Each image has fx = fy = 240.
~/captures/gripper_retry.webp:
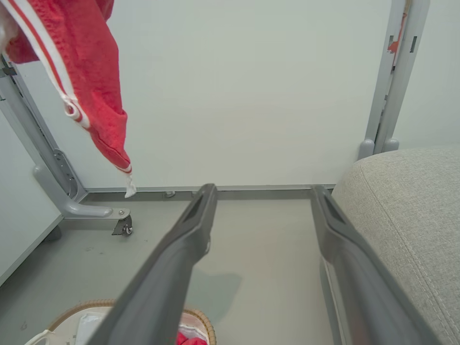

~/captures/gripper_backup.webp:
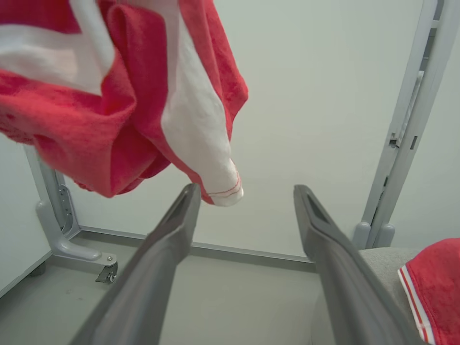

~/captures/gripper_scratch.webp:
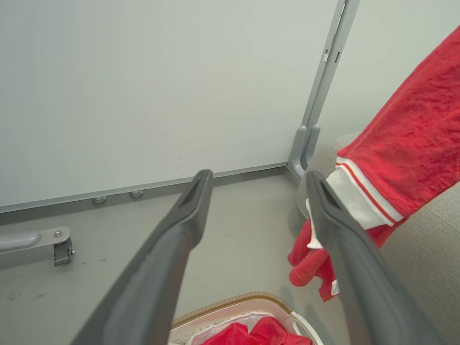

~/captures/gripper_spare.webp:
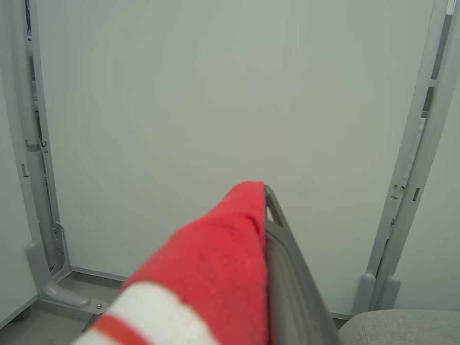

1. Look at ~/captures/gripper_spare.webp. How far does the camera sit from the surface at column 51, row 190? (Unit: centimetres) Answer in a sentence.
Looking through the camera, the surface at column 51, row 190 is about 73.8 centimeters away.
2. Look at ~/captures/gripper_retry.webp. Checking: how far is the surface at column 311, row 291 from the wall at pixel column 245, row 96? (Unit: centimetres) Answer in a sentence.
The direct distance between the surface at column 311, row 291 and the wall at pixel column 245, row 96 works out to 51.0 centimeters.
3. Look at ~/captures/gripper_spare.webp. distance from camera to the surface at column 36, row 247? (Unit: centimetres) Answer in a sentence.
From the lens, the surface at column 36, row 247 is about 65.1 centimeters away.
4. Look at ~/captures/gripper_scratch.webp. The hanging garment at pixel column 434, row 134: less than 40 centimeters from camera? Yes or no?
Yes.
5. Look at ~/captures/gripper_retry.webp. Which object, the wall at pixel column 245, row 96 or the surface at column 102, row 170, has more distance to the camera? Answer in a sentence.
Depth comparison of the wall at pixel column 245, row 96 and the surface at column 102, row 170: the farther is the surface at column 102, row 170.
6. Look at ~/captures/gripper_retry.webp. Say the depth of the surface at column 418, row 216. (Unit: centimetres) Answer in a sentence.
Looking through the camera, the surface at column 418, row 216 is about 25.5 centimeters away.
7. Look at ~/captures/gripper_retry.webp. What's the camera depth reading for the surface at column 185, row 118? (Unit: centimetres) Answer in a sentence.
The scene depth at the surface at column 185, row 118 is 67.6 centimeters.
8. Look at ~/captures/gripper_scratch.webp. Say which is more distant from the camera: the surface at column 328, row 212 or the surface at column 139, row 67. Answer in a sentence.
Of the surface at column 328, row 212 and the surface at column 139, row 67, the more distant from the viewpoint is the surface at column 139, row 67.
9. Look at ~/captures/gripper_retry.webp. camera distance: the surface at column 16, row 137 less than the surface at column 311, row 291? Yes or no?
No.
